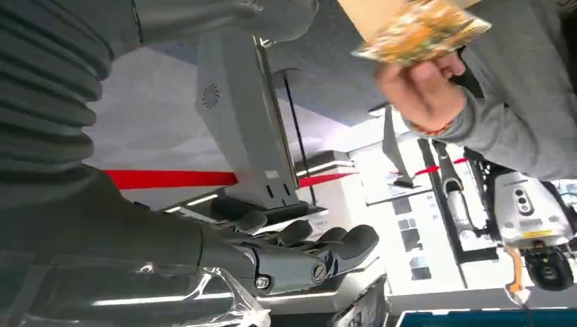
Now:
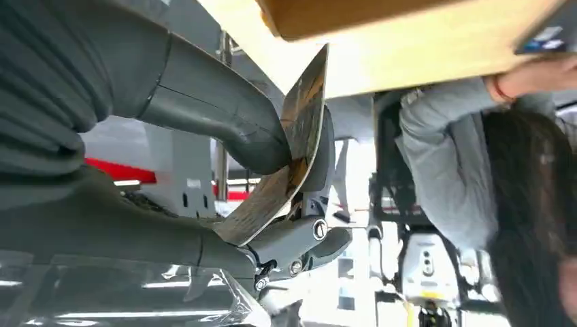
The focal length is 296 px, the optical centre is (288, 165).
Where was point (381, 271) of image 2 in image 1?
[470, 223]
